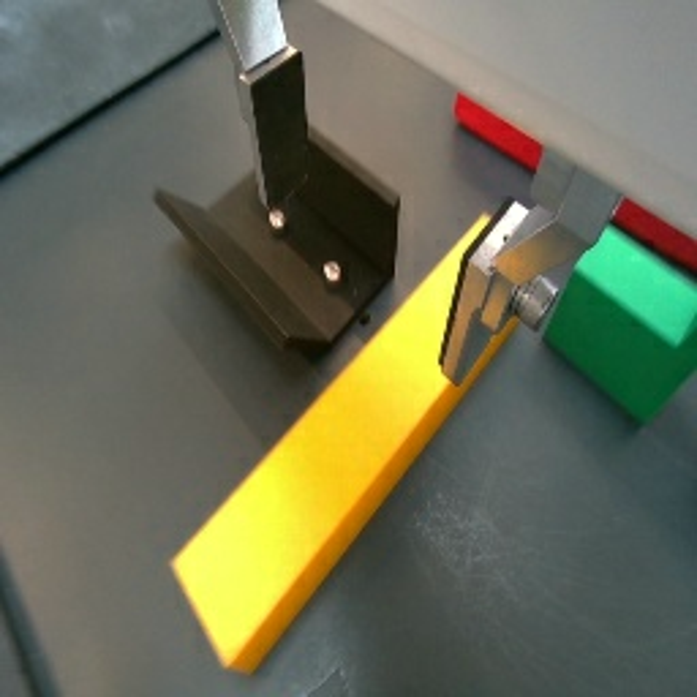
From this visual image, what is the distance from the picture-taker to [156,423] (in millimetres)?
230

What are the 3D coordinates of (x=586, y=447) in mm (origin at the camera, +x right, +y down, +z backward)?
(125, 38, -215)

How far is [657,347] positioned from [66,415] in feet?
0.994

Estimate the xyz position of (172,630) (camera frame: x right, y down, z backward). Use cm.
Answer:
(-7.5, 9.4, -18.8)

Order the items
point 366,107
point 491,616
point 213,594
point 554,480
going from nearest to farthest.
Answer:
point 213,594 < point 491,616 < point 554,480 < point 366,107

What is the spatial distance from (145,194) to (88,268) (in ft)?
0.191

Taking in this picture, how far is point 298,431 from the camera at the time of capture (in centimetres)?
18.5

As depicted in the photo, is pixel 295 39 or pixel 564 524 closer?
pixel 564 524

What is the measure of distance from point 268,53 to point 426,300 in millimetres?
113

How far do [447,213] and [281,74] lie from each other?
173 millimetres

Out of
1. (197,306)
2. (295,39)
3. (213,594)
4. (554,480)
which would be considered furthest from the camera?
(295,39)

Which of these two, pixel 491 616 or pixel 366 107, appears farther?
pixel 366 107

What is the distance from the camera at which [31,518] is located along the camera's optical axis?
0.211 meters

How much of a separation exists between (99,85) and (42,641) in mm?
315

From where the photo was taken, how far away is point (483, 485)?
20.9 centimetres

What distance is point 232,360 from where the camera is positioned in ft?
0.805

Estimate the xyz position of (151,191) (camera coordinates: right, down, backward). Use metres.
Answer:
(-0.139, -0.086, -0.310)

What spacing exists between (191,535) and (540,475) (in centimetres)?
17.3

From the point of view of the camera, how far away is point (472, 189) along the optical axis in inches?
11.68

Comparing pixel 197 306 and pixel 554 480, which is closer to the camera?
pixel 554 480

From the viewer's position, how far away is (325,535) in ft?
0.545

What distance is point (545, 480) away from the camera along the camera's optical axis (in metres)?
0.209

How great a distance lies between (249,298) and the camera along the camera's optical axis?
21.6cm
